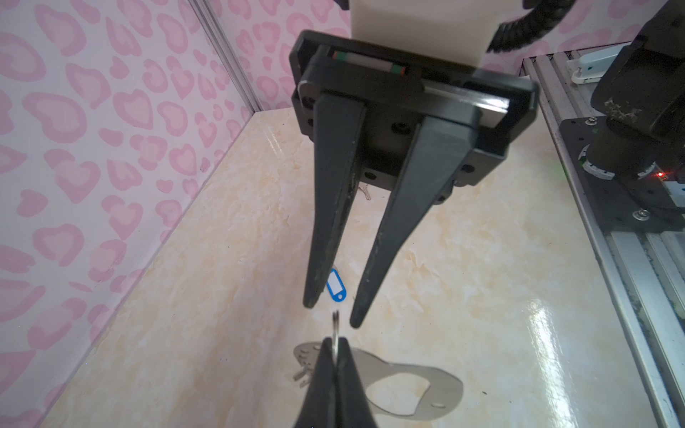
Distance, please: fingertips to the blue-tagged key. (Unit: cm)
25.5
